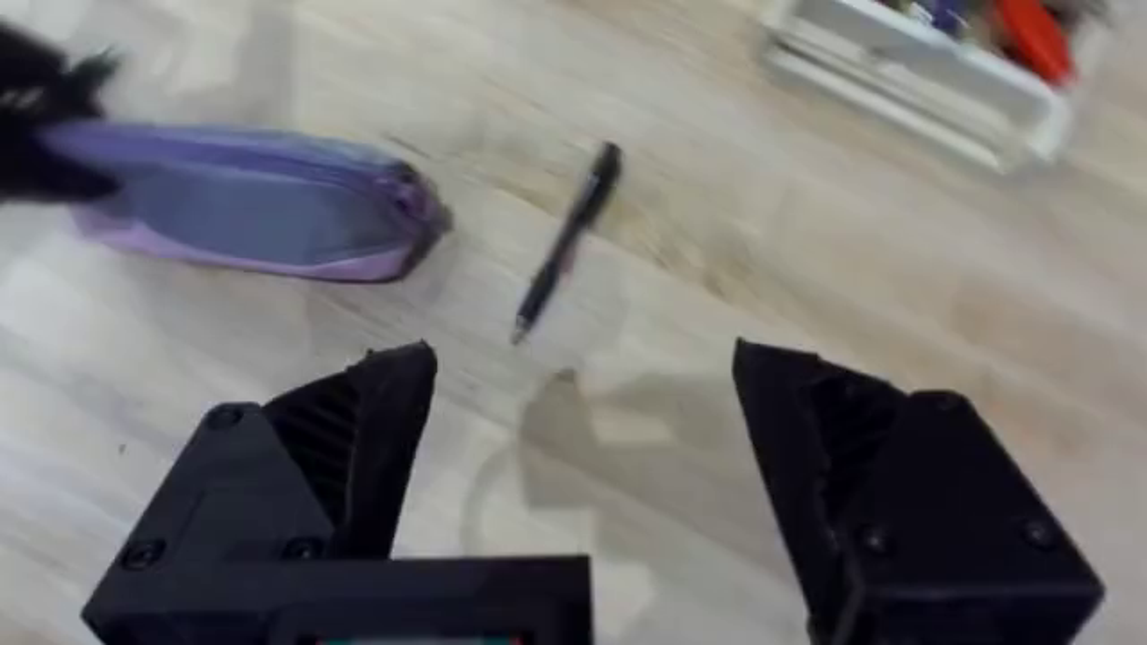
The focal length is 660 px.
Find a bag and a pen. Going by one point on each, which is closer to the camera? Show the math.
Bag: at (276, 203), depth ≈ 35.2 cm
Pen: at (606, 167), depth ≈ 42.3 cm
Compare the depths: 35.2 < 42.3
Closer: bag
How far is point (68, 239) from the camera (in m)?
0.43
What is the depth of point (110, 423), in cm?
42.1
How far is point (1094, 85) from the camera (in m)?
0.43
